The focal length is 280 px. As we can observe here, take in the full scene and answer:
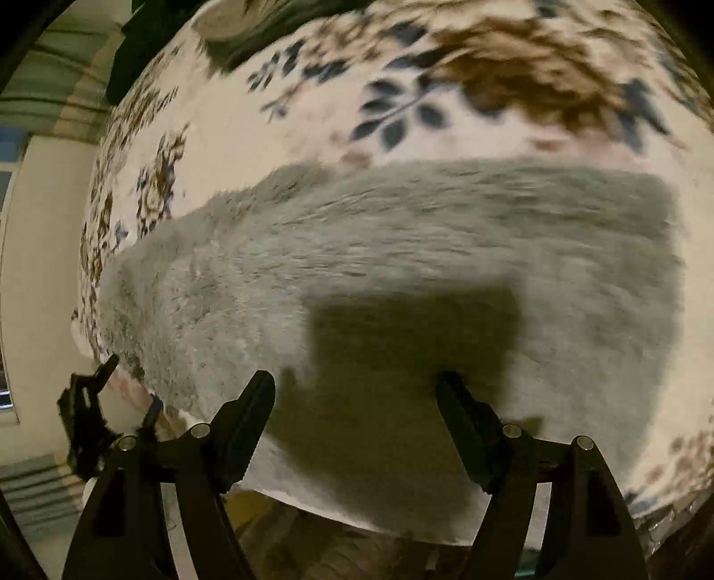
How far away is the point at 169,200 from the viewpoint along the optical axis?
0.977 ft

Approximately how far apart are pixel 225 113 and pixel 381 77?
0.662 feet

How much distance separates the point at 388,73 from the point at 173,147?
1.108 ft

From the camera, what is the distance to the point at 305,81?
198mm

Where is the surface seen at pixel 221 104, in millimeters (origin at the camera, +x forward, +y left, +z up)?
(252, 172, 251)

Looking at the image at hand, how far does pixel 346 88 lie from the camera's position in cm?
18.0

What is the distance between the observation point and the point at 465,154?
0.485 feet

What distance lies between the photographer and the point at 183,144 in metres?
0.288

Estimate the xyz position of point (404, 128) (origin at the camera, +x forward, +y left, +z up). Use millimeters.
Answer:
(163, -34, 120)

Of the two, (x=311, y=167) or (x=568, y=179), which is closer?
(x=568, y=179)

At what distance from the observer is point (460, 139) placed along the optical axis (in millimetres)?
148

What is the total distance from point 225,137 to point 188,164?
8.2 centimetres

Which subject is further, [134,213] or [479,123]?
[134,213]

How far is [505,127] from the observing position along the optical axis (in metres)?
0.134

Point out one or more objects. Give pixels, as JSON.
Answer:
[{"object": "grey fleece pants", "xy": [392, 267]}]

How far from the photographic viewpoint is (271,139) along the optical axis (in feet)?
0.701

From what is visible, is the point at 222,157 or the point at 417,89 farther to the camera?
the point at 222,157

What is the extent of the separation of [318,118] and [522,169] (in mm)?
166
